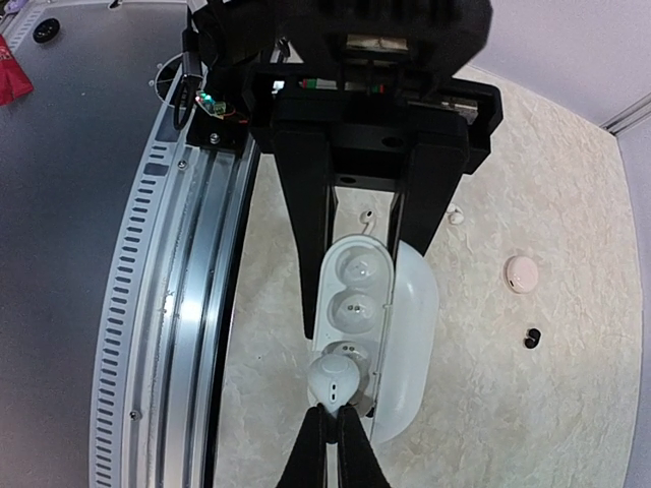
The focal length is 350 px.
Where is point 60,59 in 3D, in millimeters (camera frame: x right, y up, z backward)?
(-400, 275, -363)

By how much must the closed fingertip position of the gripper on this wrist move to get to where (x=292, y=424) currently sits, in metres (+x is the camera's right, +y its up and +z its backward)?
(-0.036, -0.133, -0.227)

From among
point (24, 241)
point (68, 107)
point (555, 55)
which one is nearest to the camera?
point (24, 241)

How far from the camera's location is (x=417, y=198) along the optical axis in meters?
0.11

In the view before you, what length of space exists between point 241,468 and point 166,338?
0.511 ft

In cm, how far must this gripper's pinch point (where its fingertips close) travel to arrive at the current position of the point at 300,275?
5.4

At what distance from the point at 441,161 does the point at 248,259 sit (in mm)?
274

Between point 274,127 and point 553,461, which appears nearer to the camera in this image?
point 274,127

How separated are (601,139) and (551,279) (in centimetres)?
37.6

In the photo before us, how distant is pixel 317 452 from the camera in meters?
0.07

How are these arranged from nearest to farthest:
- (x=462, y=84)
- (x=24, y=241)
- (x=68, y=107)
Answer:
(x=462, y=84) < (x=24, y=241) < (x=68, y=107)

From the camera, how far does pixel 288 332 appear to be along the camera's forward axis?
0.34 m

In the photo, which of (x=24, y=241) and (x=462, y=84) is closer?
(x=462, y=84)

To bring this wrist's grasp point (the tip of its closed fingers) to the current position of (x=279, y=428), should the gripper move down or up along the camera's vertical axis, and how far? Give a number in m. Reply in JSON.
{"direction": "down", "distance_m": 0.136}

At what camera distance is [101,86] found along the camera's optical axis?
36.5 centimetres

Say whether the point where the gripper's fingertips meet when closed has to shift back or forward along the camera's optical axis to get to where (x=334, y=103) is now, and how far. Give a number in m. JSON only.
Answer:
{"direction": "forward", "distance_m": 0.022}

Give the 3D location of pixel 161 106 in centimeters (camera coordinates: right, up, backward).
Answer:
(-20.5, 16.9, -37.5)

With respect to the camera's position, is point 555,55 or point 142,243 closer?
point 142,243

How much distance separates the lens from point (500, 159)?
1.489 ft

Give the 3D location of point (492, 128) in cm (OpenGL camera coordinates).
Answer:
(6.5, 4.5, -12.1)

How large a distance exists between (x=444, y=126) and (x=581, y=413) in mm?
533

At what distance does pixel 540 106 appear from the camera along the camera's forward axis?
50.9 cm

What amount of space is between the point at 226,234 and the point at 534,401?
0.44 metres

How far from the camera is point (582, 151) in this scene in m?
0.51

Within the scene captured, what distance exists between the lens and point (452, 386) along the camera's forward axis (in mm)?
360

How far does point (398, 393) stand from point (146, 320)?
30.6cm

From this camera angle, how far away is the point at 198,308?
0.33 metres
